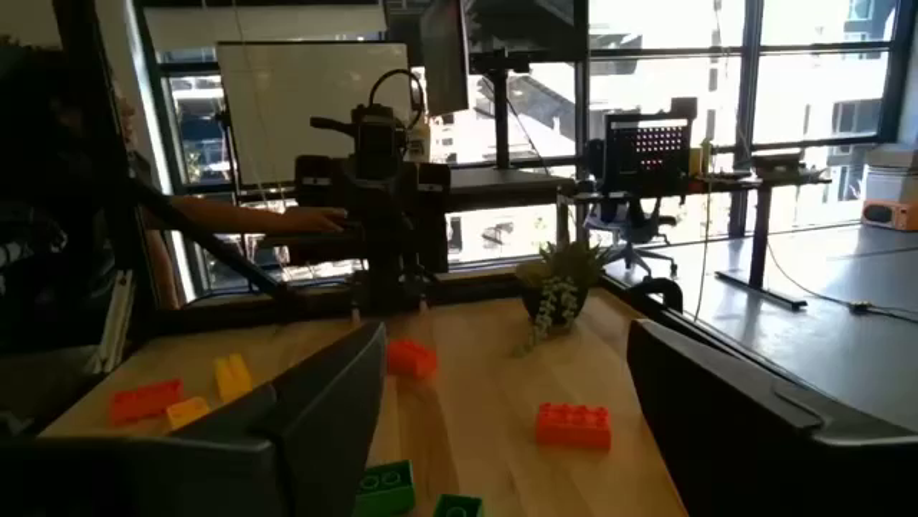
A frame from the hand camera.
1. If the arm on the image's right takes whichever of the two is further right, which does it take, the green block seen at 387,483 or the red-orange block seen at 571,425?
The red-orange block.
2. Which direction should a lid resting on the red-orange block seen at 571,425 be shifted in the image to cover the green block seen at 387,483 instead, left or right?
Left.
